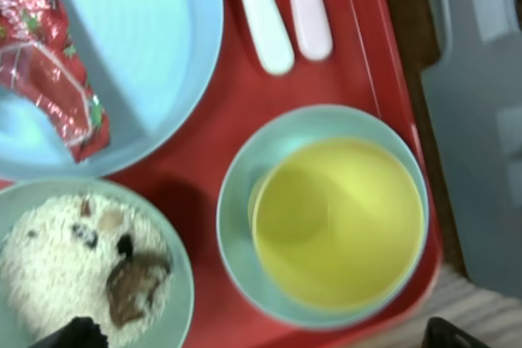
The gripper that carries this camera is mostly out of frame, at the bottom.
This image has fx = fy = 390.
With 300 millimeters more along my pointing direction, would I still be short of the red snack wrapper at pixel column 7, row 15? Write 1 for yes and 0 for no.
0
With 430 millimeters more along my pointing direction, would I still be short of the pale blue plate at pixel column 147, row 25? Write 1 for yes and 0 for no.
0
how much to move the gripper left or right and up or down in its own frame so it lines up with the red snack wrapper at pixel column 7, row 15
0.134 meters to the left; 0.071 meters up
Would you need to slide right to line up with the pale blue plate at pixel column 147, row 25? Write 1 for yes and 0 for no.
0
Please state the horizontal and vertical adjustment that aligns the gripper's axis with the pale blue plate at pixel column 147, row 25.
0.067 meters to the left; 0.064 meters up
